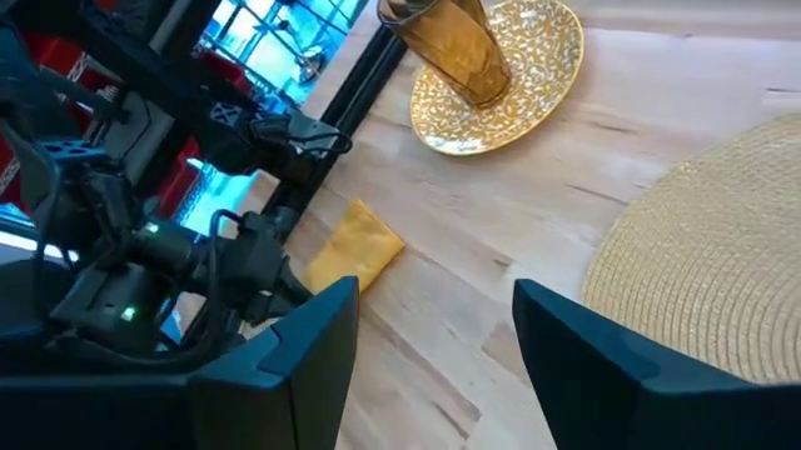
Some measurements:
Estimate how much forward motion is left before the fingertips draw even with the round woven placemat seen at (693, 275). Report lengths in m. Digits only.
0.172
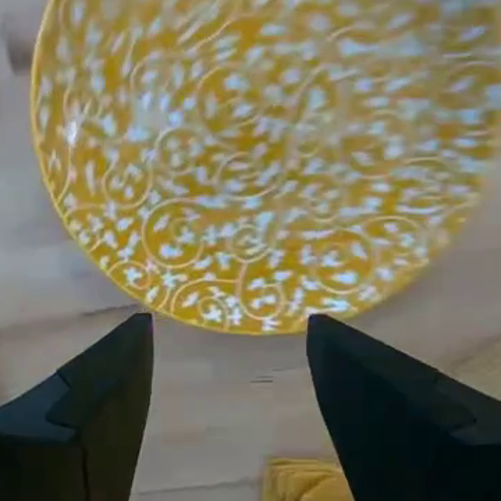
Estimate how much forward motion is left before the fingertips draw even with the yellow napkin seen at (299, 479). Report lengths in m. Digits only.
0.119
